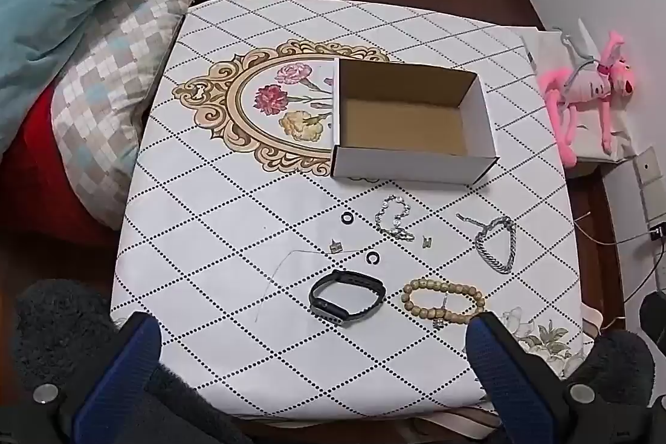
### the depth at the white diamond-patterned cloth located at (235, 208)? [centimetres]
41 centimetres

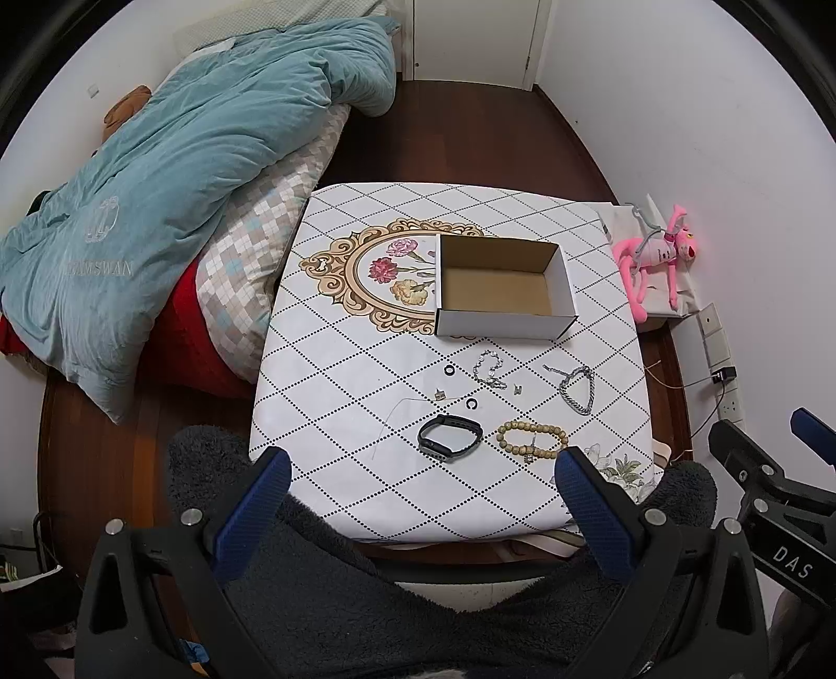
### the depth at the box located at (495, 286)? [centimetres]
46 centimetres

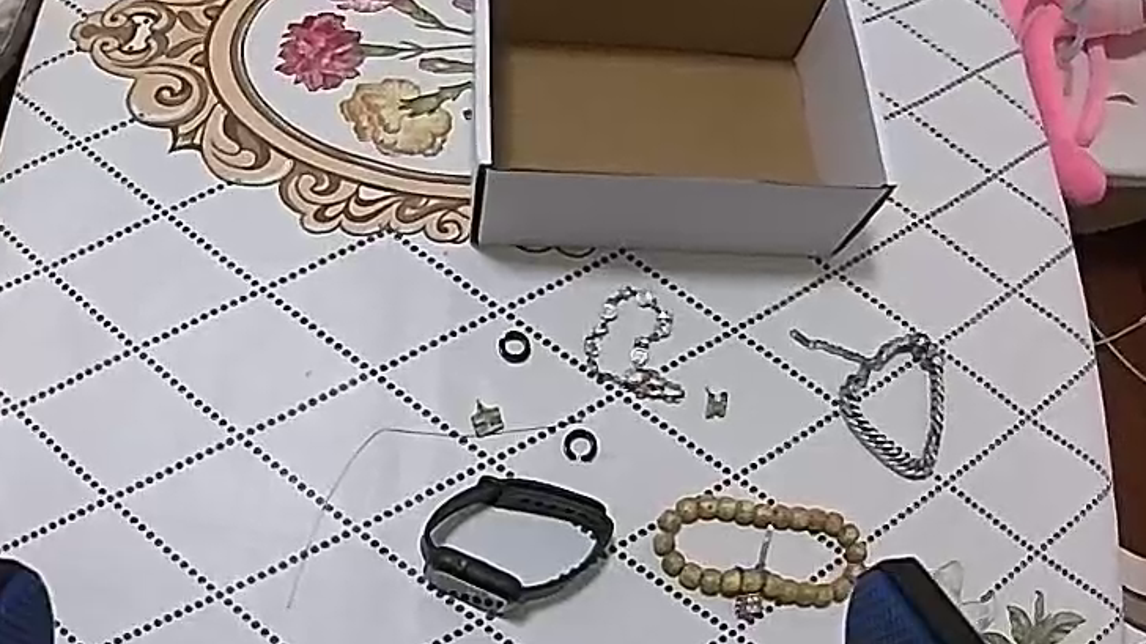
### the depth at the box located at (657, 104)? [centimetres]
47 centimetres

